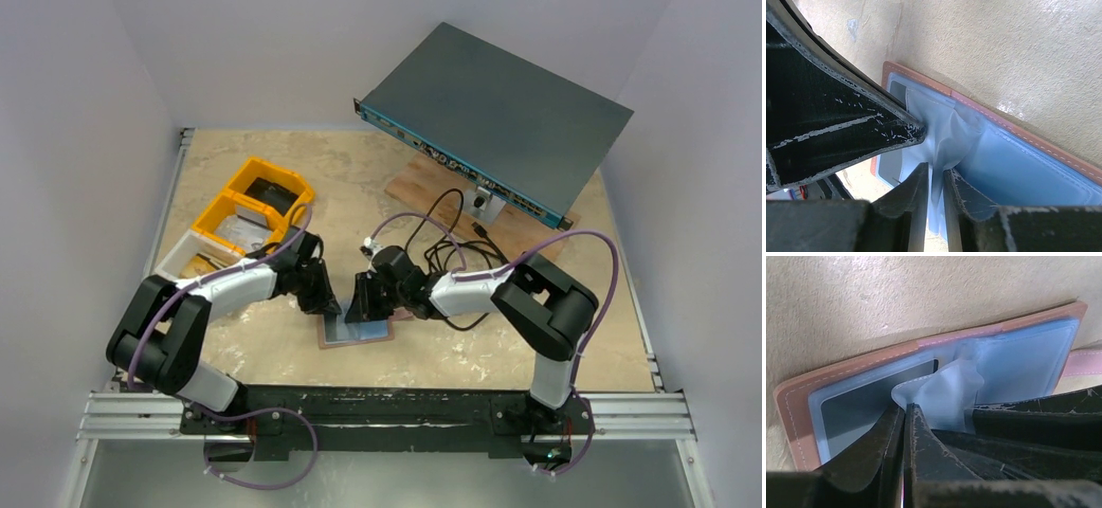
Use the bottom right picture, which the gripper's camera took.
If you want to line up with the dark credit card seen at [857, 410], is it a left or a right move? Left
